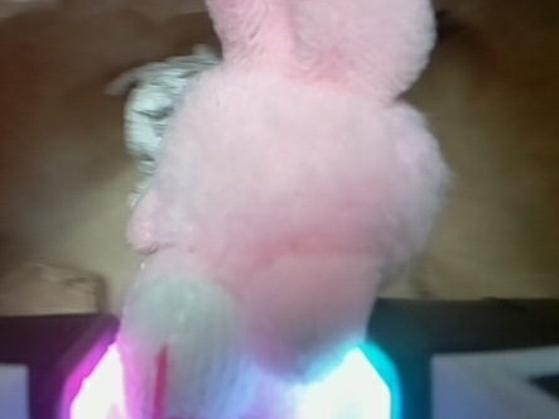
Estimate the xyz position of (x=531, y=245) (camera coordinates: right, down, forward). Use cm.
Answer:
(9.7, 1.4, 17.0)

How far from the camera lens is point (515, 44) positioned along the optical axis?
133 millimetres

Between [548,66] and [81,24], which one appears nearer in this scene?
[81,24]

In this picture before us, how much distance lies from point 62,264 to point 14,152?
4.3 cm

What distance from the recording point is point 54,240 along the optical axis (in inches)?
5.43

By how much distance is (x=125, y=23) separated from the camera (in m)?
0.11

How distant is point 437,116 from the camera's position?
6.73 inches

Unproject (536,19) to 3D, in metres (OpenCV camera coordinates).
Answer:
(0.070, -0.051, 0.114)

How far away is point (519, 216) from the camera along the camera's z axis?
171 millimetres

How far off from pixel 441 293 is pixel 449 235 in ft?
0.07

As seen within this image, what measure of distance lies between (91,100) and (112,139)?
0.052ft

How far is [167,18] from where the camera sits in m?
0.12

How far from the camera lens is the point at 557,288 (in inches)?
6.64

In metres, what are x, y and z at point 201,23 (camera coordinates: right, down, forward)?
(-0.024, -0.059, 0.127)

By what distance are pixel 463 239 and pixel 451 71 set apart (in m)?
0.06

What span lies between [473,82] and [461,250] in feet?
0.21

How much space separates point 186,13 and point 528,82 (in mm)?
125

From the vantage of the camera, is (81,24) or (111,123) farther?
(111,123)

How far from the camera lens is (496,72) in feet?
0.53

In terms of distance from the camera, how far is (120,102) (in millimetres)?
134
